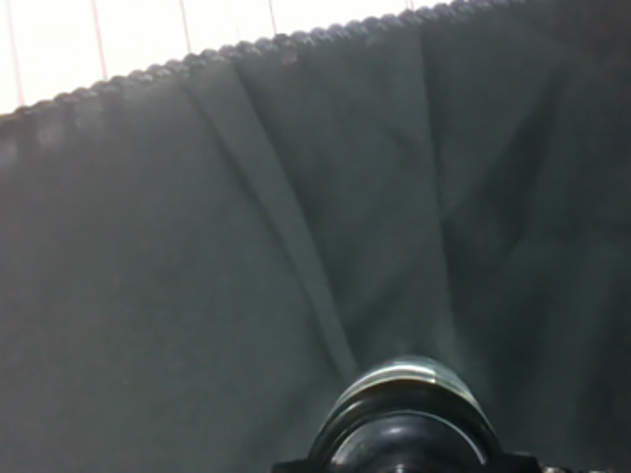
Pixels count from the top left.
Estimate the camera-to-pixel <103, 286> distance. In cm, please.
~36.6 cm
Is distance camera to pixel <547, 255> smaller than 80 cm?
Yes
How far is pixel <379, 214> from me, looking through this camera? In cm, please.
~35.4 cm
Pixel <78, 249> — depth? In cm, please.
~36.8 cm
